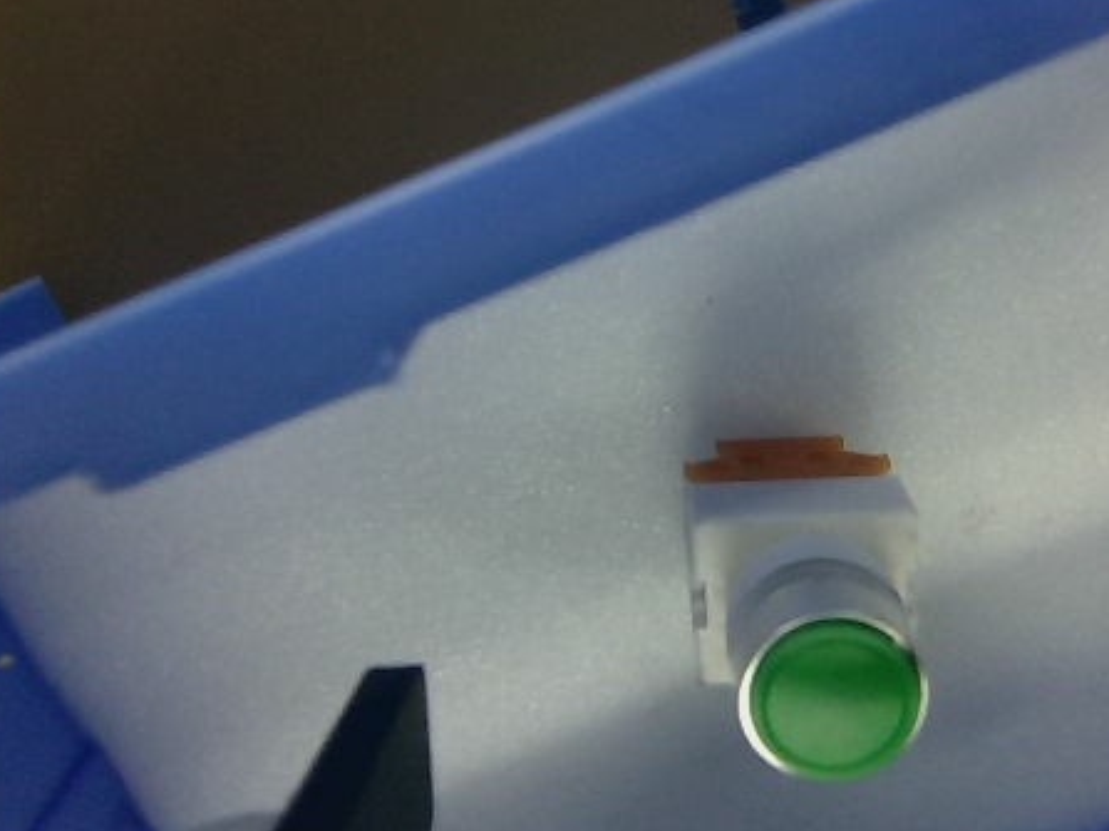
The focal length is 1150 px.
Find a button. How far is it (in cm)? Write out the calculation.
Pixel: (822, 668)
Opposite edges: (746, 705), (922, 694)
Span in the image = √((922 - 746)² + (705 - 694)²) = 176 px
True span ≈ 2.7 cm
Distance = focal length × true span / span in the image = 1150 × 2.7 / 176 = 17.6 cm
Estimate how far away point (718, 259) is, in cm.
21.7
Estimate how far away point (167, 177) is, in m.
0.229
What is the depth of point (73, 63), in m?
0.223
